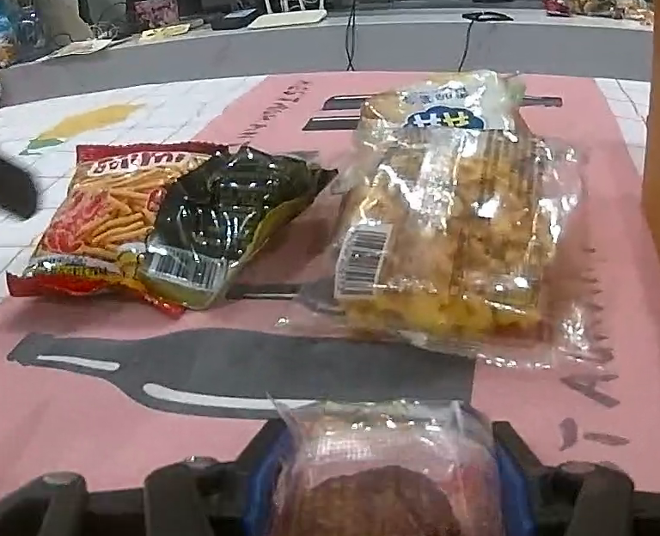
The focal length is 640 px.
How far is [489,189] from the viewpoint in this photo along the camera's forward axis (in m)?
0.221

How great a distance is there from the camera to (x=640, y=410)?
16.9 centimetres

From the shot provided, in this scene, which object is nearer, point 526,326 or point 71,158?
point 526,326

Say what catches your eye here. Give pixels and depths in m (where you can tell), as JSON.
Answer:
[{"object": "dark green seaweed pack", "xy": [220, 215], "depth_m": 0.256}, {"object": "red bag", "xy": [100, 223], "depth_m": 0.260}, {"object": "clear-wrapped brown pastry", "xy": [379, 532]}]

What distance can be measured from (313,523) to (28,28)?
2105 mm

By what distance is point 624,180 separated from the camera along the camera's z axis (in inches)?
12.04

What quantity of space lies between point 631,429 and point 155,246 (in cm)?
18.5

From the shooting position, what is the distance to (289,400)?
0.630 feet

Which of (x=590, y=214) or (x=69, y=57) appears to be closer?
(x=590, y=214)

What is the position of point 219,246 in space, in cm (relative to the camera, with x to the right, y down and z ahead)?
(-4.3, -0.9, 25.0)

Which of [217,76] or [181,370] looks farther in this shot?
[217,76]

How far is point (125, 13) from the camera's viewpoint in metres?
1.936

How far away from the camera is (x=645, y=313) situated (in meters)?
0.208

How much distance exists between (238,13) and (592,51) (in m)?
0.935

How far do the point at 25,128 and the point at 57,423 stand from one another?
451 millimetres

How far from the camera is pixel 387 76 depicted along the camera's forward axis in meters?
0.527

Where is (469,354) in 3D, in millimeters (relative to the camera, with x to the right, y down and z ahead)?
(43, 27, 197)

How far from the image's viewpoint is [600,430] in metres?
0.164
